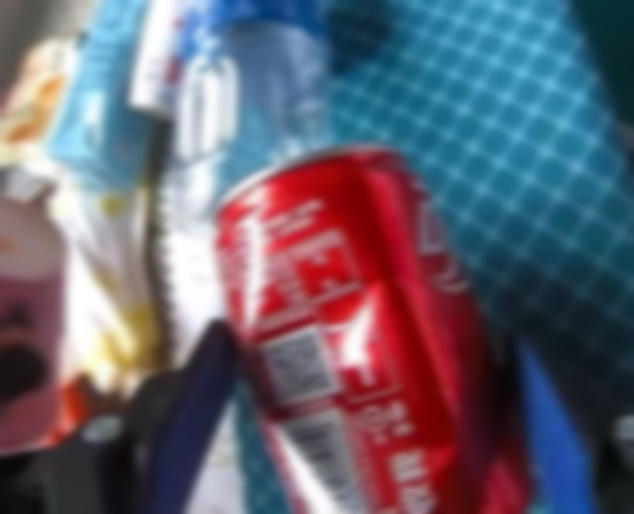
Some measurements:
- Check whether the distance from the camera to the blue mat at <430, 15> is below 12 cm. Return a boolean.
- false
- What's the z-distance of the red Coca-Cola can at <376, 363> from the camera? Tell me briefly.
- Its depth is about 10.1 cm.
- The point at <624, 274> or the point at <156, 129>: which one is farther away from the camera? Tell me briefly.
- The point at <156, 129> is deeper.
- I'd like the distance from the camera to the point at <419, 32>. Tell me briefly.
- The point at <419, 32> sits about 19.4 cm away.
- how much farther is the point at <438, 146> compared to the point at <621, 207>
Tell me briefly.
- 4.3 cm, approximately.
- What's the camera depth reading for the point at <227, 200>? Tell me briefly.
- It's roughly 12.2 cm from the lens.
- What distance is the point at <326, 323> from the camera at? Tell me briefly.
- 10.5 cm.
